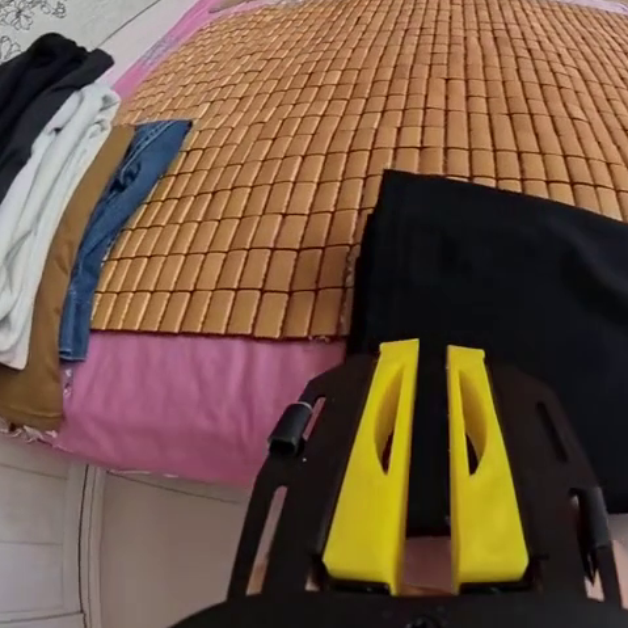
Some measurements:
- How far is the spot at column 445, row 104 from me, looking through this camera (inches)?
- Approx. 16.6 in
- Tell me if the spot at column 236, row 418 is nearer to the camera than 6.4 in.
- No
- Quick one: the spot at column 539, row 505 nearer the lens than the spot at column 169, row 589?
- Yes
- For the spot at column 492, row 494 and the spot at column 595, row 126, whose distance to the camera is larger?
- The spot at column 595, row 126
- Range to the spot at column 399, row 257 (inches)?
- Approx. 12.0 in
